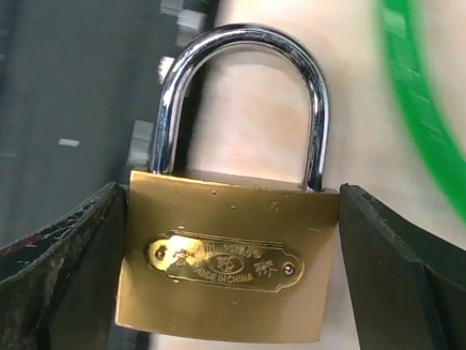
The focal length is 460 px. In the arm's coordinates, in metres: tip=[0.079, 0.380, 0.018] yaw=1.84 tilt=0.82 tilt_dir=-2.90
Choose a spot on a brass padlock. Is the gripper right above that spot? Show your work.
Brass padlock: pixel (224, 272)
Going straight down, the gripper lands at: (240, 194)
Offset right in the image: about -0.005 m
Offset up in the image: about -0.018 m
Image right, in the arm's axes = (cos(yaw), sin(yaw)) = (cos(1.84), sin(1.84)) = (-0.266, 0.964)
Image up, in the arm's axes = (-sin(yaw), cos(yaw)) = (-0.964, -0.266)
Move = offset right * image right + offset up * image up = -0.005 * (-0.266, 0.964) + (-0.018) * (-0.964, -0.266) = (0.019, 0.000) m
Target = tip + move = (0.079, 0.380) + (0.019, 0.000) = (0.098, 0.380) m
Length of the move = sqrt(0.019^2 + 0.000^2) = 0.019 m
Lined up (within 0.02 m)? 0.019 < 0.02, so yes
